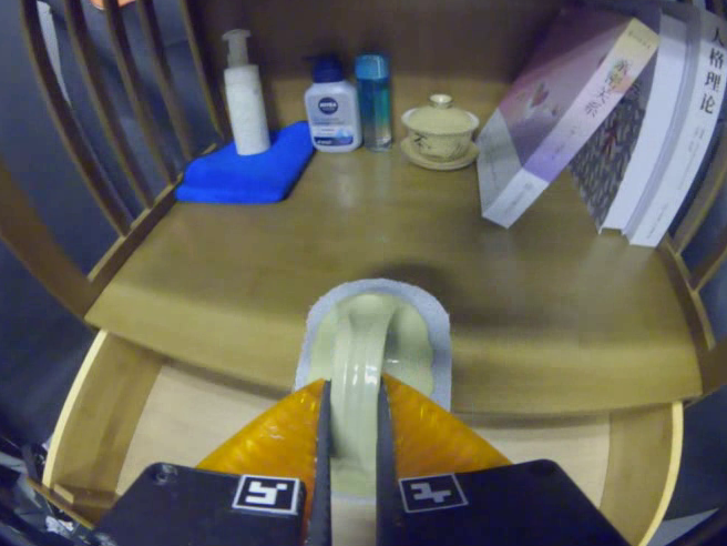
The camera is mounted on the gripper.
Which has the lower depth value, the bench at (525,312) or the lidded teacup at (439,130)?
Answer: The bench.
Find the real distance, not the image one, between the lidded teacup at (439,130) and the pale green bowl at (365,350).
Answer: 27.4 cm.
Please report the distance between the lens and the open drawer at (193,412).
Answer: 31.4 cm.
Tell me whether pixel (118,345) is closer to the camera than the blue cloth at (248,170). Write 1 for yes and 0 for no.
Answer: 1
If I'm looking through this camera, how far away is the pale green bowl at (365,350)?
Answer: 13.4 cm.
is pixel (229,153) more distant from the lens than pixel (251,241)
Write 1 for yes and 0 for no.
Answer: 1
